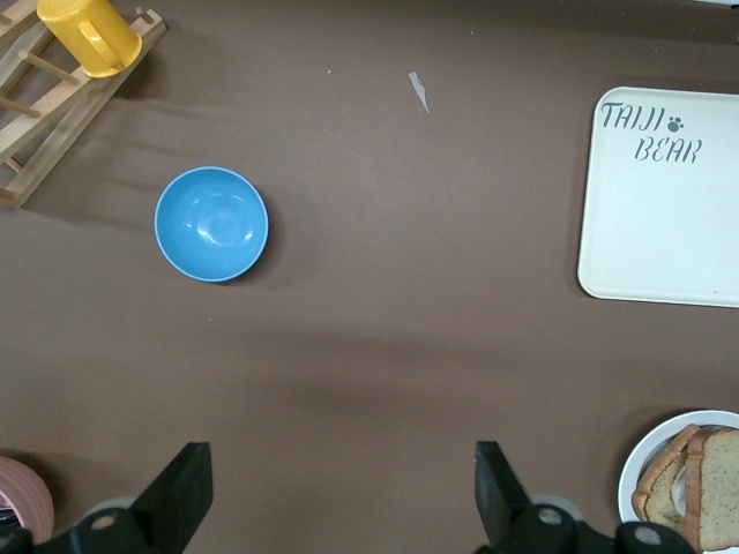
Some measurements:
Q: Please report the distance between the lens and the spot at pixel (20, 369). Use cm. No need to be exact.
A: That's 59 centimetres.
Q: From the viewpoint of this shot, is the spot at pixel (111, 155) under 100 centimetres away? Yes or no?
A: Yes
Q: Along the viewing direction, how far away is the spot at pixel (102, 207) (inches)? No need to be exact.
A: I'd estimate 23 inches.
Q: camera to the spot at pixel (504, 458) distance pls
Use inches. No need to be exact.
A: That's 5 inches.
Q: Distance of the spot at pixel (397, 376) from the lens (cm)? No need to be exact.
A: Around 58 centimetres.
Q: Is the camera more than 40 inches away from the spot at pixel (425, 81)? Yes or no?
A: No
